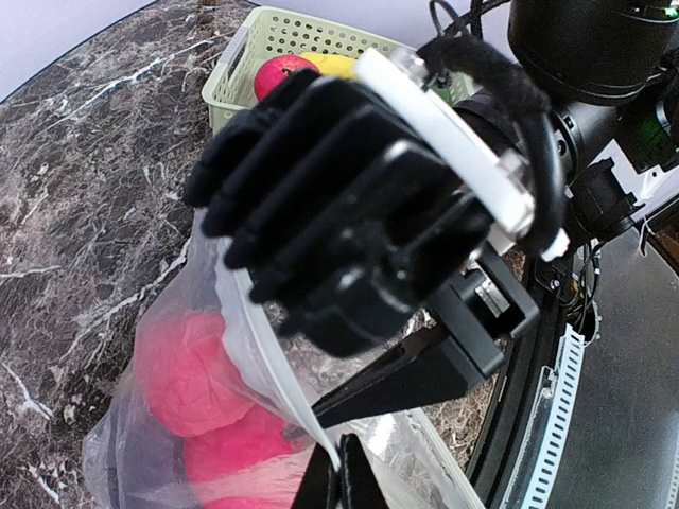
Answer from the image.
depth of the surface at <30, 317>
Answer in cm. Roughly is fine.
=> Approximately 24 centimeters.
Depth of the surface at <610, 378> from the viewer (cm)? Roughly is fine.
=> The depth is 38 centimeters.
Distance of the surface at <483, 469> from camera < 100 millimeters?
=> no
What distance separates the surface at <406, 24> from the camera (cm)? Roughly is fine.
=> Estimated at 52 centimeters.
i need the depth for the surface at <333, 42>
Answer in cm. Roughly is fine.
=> About 42 centimeters.
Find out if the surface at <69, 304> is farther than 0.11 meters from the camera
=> yes
